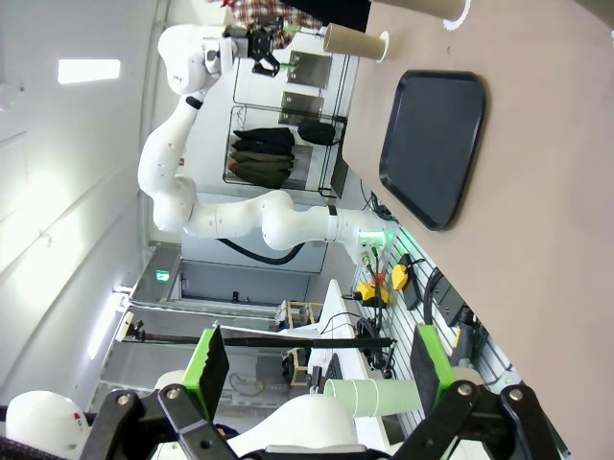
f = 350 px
Input: Between the surface at 303,294 and the surface at 137,351, what's closest to the camera?
Output: surface at 137,351
Input: Which one is deeper in the image, the surface at 275,297 or the surface at 578,272?
Output: surface at 275,297
Input: For this image, is the surface at 75,190 less than 1 metre away from the camera? Answer yes or no.
Output: No.
Input: the surface at 185,268 vs the surface at 530,357, which is further away
Output: surface at 185,268
